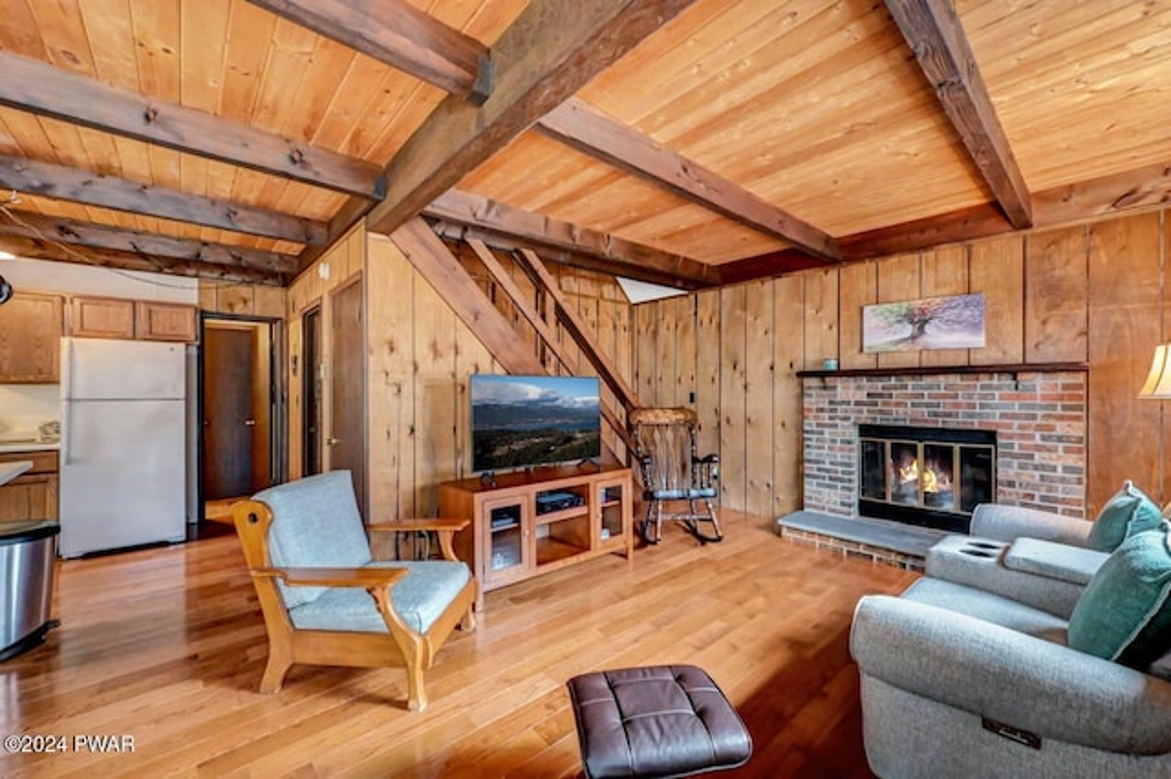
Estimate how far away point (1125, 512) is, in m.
1.98
